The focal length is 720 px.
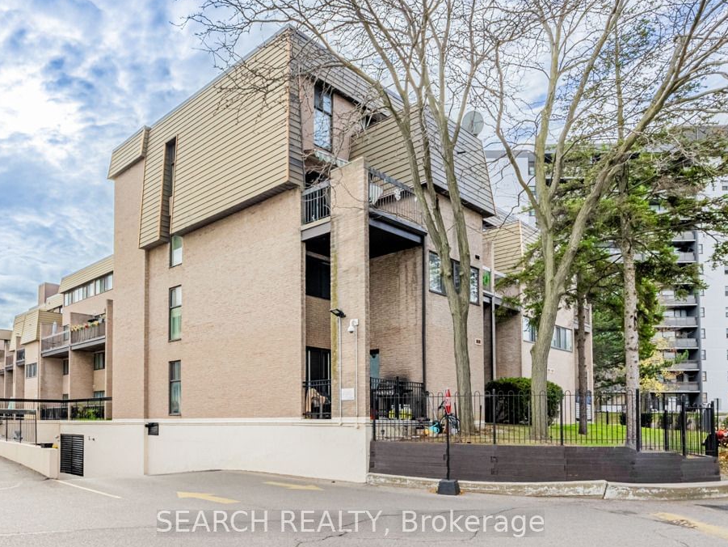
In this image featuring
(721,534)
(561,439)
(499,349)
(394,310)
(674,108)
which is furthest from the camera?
(499,349)

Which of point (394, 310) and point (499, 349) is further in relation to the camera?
point (499, 349)

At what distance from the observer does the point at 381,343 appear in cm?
2156

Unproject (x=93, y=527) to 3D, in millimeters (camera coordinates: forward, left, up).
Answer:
(9624, 3620, -3395)

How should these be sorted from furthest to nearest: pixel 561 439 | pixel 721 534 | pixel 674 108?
pixel 674 108
pixel 561 439
pixel 721 534

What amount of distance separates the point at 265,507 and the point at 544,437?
21.9 feet

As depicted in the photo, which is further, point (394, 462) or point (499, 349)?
point (499, 349)

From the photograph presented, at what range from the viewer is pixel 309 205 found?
19.9 meters

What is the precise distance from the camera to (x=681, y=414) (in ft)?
47.5

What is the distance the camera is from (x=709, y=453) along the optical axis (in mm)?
15135

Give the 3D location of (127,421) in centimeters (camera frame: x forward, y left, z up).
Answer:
(2590, 855, -532)

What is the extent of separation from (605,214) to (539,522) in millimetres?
11605

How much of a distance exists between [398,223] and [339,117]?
158 inches

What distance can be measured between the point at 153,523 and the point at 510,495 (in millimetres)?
6942

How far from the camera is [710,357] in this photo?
255 ft

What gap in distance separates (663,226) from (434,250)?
21.0 ft

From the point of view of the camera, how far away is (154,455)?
24.4 m

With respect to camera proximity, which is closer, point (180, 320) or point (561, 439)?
point (561, 439)

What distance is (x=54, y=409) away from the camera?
35415 millimetres

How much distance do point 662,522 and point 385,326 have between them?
11.8 metres

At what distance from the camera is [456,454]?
14981mm

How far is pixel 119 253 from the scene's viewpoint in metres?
28.4

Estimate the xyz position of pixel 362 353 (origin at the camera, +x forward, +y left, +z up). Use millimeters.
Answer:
(17781, 44, -1961)
